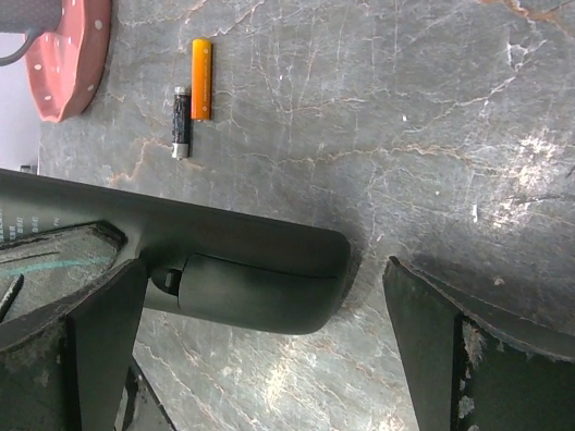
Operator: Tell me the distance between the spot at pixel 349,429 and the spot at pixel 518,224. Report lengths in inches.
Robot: 4.4 inches
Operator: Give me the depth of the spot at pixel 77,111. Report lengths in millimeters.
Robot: 372 millimeters
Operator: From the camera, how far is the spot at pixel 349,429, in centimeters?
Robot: 18.1 centimeters
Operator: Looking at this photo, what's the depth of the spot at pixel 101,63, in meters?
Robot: 0.341 meters
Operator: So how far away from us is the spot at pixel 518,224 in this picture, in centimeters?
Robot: 12.9 centimeters
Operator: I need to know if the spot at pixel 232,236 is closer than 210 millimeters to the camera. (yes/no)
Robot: yes
